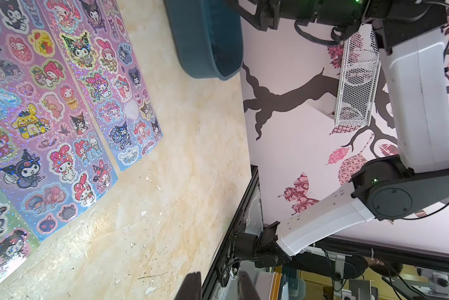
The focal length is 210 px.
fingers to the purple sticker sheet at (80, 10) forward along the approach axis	0.17 meters
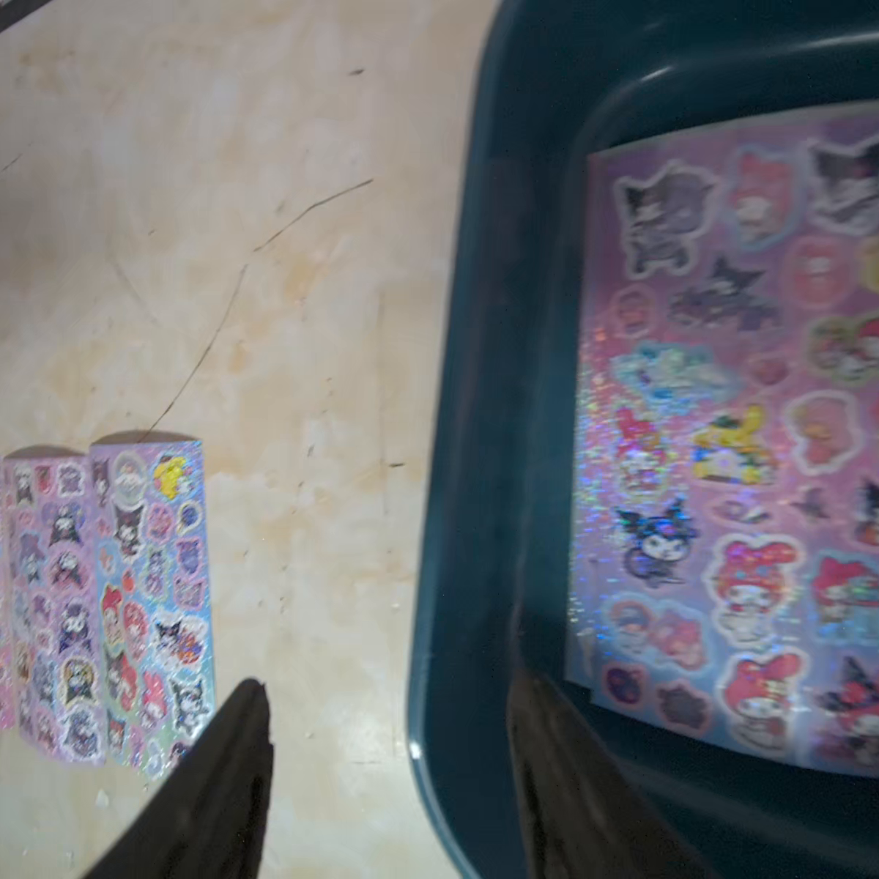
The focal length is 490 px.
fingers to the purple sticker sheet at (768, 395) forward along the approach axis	0.07 meters
